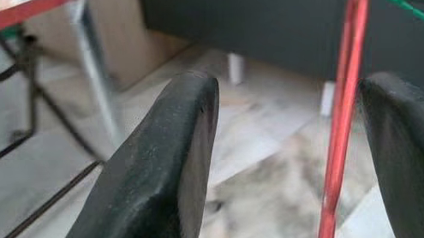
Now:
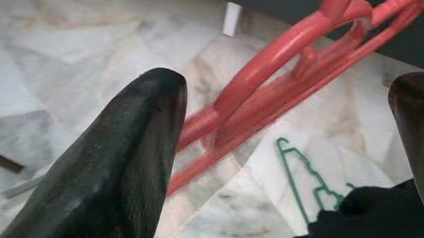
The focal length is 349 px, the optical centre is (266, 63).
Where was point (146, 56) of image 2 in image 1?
[256, 130]
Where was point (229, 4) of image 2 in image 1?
[325, 91]
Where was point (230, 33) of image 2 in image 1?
[327, 113]
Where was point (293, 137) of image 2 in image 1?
hidden
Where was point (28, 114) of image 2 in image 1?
hidden
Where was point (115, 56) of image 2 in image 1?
[232, 128]
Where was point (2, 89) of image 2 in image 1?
hidden
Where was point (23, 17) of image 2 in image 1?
hidden
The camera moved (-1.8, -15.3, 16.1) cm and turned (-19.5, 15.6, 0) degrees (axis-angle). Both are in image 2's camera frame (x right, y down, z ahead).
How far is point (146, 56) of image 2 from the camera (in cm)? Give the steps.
In image 1: (256, 130)
Lens distortion: small
With the camera's turn undone = (256, 130) rotated by (19.5, -15.6, 0) degrees = (157, 10)
Disparity in y = 10 - 56 = -46 px
Pixels from centre = 10 - 63 = -53 px
Depth = (focal length × move down - pixels from centre × move ahead) / disparity = (349 × (-15.3) - (-53) × 16.1) / (-46) = (-5339.7 - (-853.3)) / (-46) = -4486.4 / (-46) = 97.5 cm
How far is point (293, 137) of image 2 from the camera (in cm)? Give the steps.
In image 1: hidden, so can't triangulate
Depth by eye ≈ 91.0 cm
